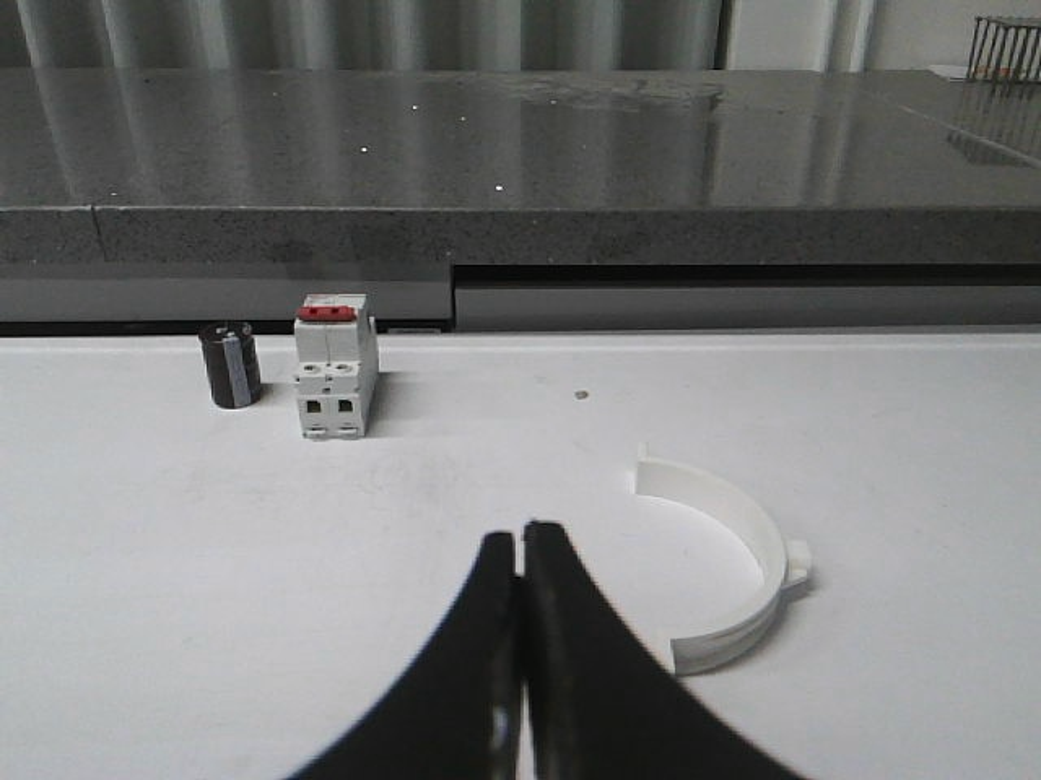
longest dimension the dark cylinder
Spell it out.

five centimetres

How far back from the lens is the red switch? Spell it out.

forty-four centimetres

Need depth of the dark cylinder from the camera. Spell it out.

forty-eight centimetres

